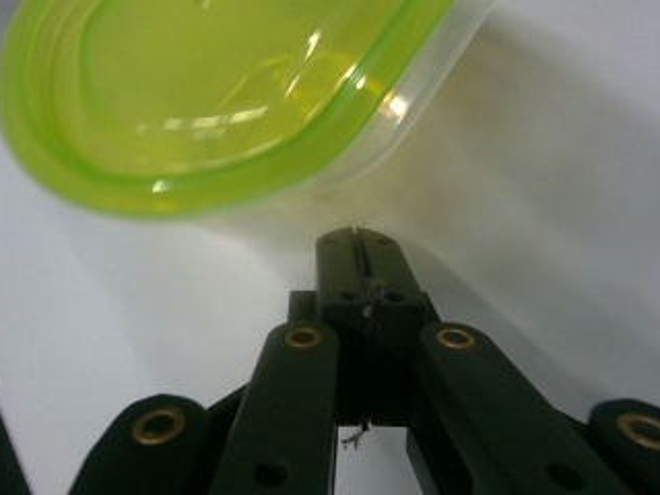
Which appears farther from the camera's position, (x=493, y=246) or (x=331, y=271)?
(x=493, y=246)

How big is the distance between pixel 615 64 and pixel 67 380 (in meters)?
0.189

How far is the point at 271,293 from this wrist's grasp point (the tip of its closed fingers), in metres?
0.028

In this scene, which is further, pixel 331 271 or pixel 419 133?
pixel 419 133

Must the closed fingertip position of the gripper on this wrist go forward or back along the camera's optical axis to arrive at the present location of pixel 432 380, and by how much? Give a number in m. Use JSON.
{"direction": "back", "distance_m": 0.046}

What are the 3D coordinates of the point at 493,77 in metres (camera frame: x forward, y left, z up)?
(0.136, -0.049, 0.051)

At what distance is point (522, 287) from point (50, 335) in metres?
0.148

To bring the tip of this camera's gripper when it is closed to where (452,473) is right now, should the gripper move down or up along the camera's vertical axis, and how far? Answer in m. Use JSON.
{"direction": "down", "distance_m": 0.025}

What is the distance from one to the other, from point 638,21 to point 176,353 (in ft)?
0.537

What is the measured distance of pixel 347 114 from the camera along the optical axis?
12.9cm

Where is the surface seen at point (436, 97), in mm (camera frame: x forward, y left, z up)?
(135, -32, 45)

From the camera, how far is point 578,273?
0.111m

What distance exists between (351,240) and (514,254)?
44 millimetres

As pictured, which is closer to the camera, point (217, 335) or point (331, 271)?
point (331, 271)

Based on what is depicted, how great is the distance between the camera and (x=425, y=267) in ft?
0.399

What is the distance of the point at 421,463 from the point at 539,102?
0.344ft

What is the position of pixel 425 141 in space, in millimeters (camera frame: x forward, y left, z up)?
(135, -28, 32)

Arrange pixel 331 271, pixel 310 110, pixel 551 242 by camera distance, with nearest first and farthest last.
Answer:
pixel 331 271 < pixel 551 242 < pixel 310 110

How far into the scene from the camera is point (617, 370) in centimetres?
10.1

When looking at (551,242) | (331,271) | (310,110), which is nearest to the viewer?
(331,271)

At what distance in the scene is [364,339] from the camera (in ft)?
0.256

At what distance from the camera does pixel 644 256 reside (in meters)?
0.108

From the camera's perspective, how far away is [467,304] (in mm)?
115

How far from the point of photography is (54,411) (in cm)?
13.7

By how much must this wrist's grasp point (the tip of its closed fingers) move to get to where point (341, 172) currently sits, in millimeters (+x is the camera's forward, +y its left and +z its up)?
(12, 0, 27)

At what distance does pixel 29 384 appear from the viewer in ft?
0.468

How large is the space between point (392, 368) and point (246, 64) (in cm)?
13.1
